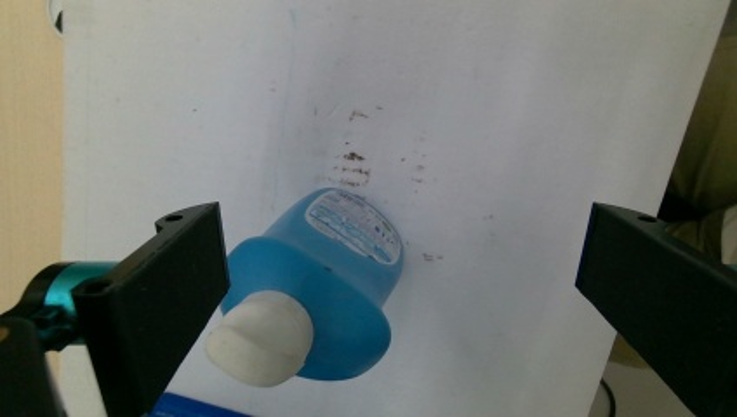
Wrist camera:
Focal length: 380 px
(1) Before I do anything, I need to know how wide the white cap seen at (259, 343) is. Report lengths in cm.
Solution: That'd be about 3.1 cm.
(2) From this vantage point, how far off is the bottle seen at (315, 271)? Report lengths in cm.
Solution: Somewhere near 15.6 cm.
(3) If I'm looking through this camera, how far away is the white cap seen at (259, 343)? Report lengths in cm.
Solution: The depth is 12.4 cm.
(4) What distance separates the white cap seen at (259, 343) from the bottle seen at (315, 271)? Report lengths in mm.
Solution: Roughly 39 mm.
